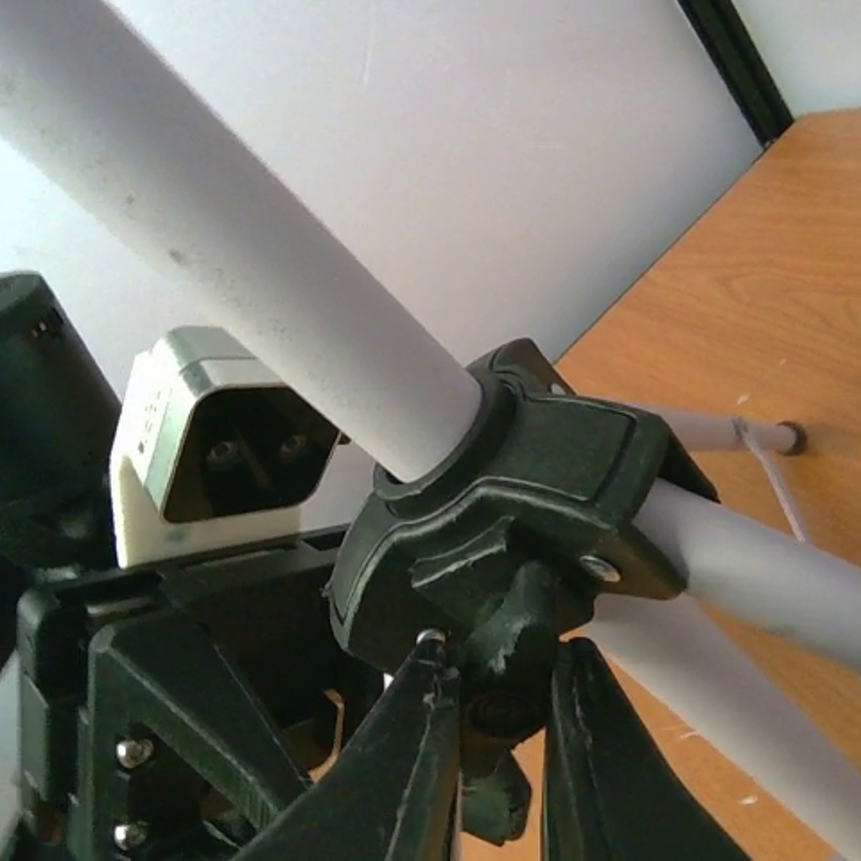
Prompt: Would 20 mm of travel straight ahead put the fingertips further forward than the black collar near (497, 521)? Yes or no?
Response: Yes.

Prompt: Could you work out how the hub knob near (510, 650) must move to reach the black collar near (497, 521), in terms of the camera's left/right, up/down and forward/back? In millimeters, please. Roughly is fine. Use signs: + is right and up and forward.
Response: [-1, +14, +10]

